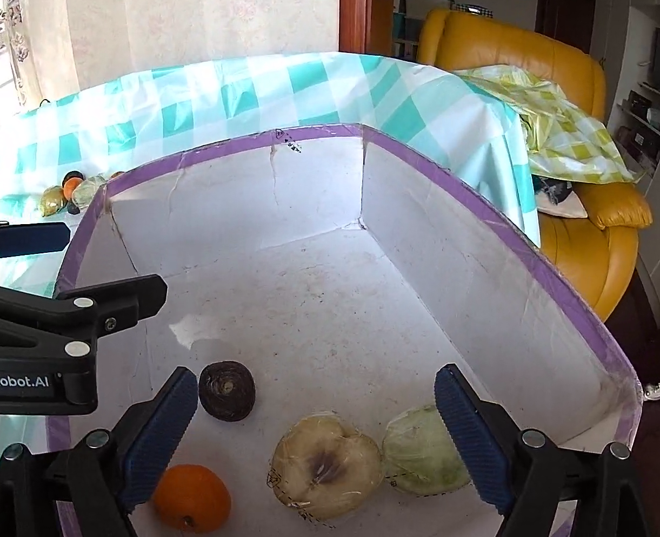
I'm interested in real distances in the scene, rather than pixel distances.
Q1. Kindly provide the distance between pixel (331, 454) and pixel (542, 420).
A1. approx. 139 millimeters

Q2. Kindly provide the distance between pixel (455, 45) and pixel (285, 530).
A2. approx. 1406 millimeters

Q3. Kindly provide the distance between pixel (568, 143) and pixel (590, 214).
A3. approx. 222 millimeters

